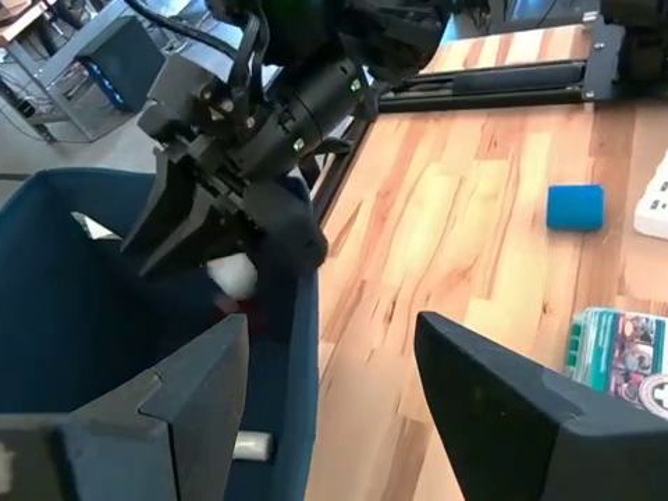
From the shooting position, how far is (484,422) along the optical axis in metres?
0.077

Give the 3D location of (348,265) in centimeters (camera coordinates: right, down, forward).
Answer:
(1.8, 2.0, 60.4)

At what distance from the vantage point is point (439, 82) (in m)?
0.758

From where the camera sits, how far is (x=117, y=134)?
3.231 metres

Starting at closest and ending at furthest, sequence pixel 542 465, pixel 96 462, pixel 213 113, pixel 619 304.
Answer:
pixel 96 462 → pixel 542 465 → pixel 213 113 → pixel 619 304

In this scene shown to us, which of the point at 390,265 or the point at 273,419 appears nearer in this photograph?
the point at 273,419

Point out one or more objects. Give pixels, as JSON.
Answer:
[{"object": "white tube", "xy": [251, 447]}]

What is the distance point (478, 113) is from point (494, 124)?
39 millimetres

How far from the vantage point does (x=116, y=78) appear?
10.358ft

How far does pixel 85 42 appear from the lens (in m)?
3.155

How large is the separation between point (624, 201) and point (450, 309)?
23.0cm

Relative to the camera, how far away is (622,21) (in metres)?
0.536

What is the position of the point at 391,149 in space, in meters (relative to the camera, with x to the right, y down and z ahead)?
(0.089, -0.158, 0.717)

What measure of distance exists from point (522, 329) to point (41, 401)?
47.2 cm

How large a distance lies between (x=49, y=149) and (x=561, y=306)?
156.38 inches

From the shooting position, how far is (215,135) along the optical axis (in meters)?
0.266

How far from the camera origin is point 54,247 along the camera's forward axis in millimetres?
394

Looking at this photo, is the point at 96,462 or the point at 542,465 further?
the point at 542,465
